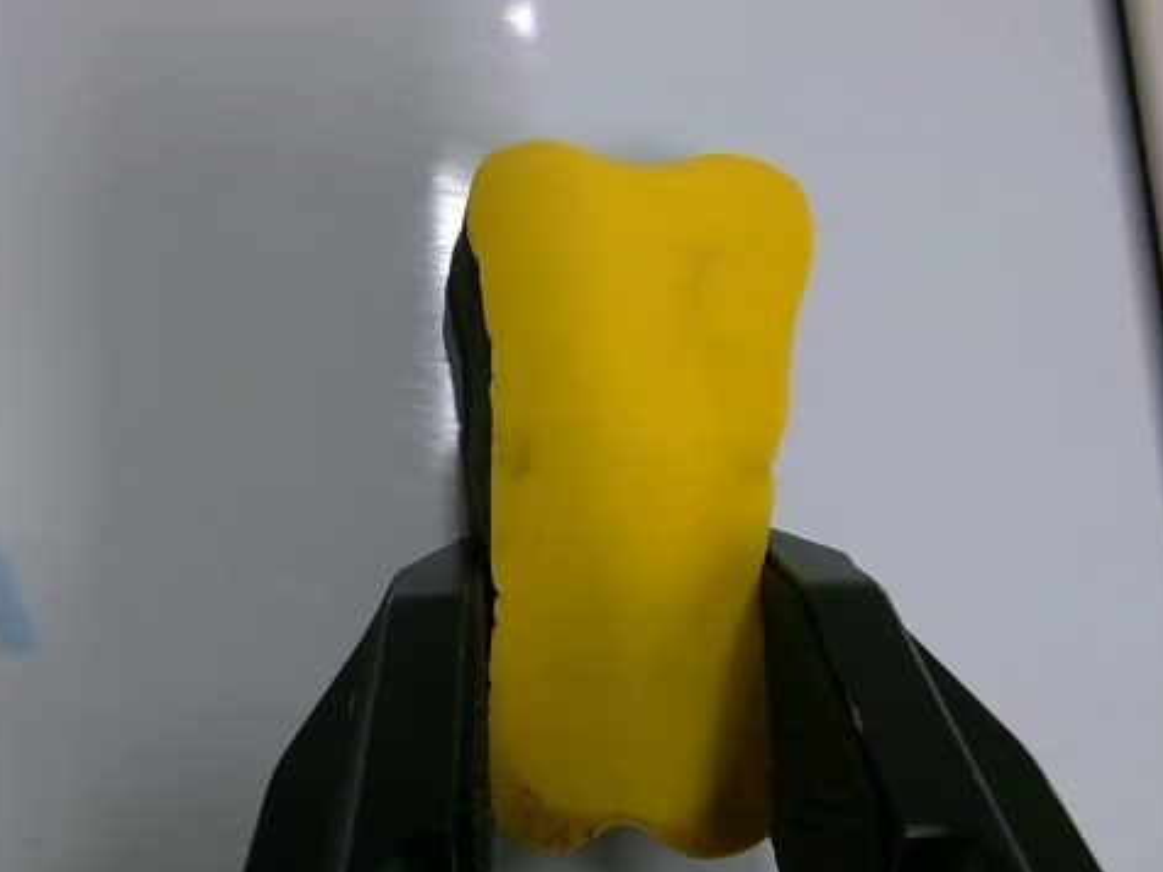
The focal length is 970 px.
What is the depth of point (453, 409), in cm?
11.4
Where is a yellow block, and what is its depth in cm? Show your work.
Pixel: (641, 284)
Opposite edges: (595, 835), (644, 167)
Size in pixels = √((644 - 595)² + (835 - 167)²) = 670 px
Physical size ≈ 6.2 cm
Depth = focal length · physical size / size in pixels = 970 · 6.2 / 670 = 9.0 cm
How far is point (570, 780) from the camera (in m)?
0.083
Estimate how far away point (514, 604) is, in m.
0.085
